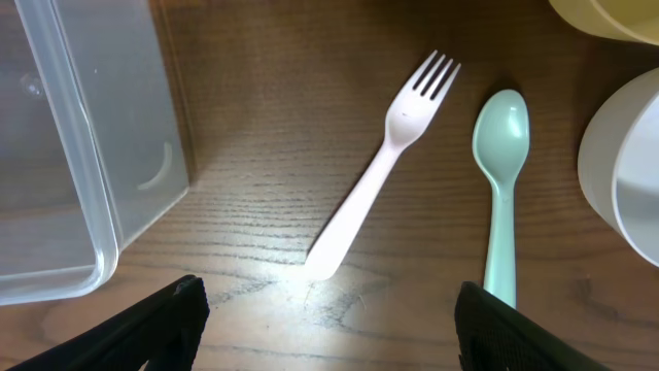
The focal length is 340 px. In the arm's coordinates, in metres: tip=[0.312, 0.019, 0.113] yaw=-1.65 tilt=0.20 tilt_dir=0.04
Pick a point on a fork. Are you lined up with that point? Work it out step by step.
Fork: pixel (415, 104)
Spot straight below the gripper: (332, 192)
Offset right in the picture ≈ 0.049 m
Offset up in the picture ≈ 0.056 m
Picture right, in the arm's axes = (cos(yaw), sin(yaw)) = (cos(-1.65), sin(-1.65)) = (-0.079, -0.997)
Picture up, in the arm's axes = (-sin(yaw), cos(yaw)) = (0.997, -0.079)
Move = offset right · picture right + offset up · picture up = 0.049 · (-0.079, -0.997) + 0.056 · (0.997, -0.079) = (0.052, -0.053) m
New position = tip + move = (0.312, 0.019) + (0.052, -0.053) = (0.364, -0.034) m
Distance to move = √(0.052² + (-0.053)²) = 0.074 m
Lined up (within 0.02 m)? 0.074 ≥ 0.02, so no
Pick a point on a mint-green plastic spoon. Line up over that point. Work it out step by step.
Mint-green plastic spoon: pixel (501, 140)
Spot straight below the gripper: (332, 192)
Offset right in the picture ≈ 0.101 m
Offset up in the picture ≈ 0.035 m
Picture right, in the arm's axes = (cos(yaw), sin(yaw)) = (cos(-1.65), sin(-1.65)) = (-0.079, -0.997)
Picture up, in the arm's axes = (-sin(yaw), cos(yaw)) = (0.997, -0.079)
Move = offset right · picture right + offset up · picture up = 0.101 · (-0.079, -0.997) + 0.035 · (0.997, -0.079) = (0.027, -0.103) m
New position = tip + move = (0.312, 0.019) + (0.027, -0.103) = (0.339, -0.084) m
Distance to move = √(0.027² + (-0.103)²) = 0.106 m
Already lined up (within 0.02 m)? 0.106 ≥ 0.02, so no
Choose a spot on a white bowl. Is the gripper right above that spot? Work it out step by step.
White bowl: pixel (619, 150)
Spot straight below the gripper: (332, 192)
Offset right in the picture ≈ 0.140 m
Offset up in the picture ≈ 0.034 m
Picture right, in the arm's axes = (cos(yaw), sin(yaw)) = (cos(-1.65), sin(-1.65)) = (-0.079, -0.997)
Picture up, in the arm's axes = (-sin(yaw), cos(yaw)) = (0.997, -0.079)
Move = offset right · picture right + offset up · picture up = 0.140 · (-0.079, -0.997) + 0.034 · (0.997, -0.079) = (0.023, -0.142) m
New position = tip + move = (0.312, 0.019) + (0.023, -0.142) = (0.335, -0.123) m
Distance to move = √(0.023² + (-0.142)²) = 0.144 m
Lined up (within 0.02 m)? 0.144 ≥ 0.02, so no
